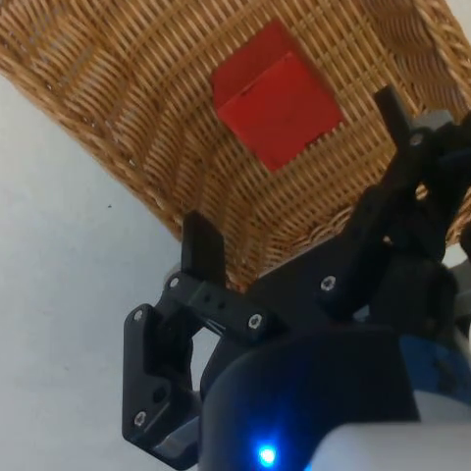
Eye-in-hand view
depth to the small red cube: 0.304m
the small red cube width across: 0.052m
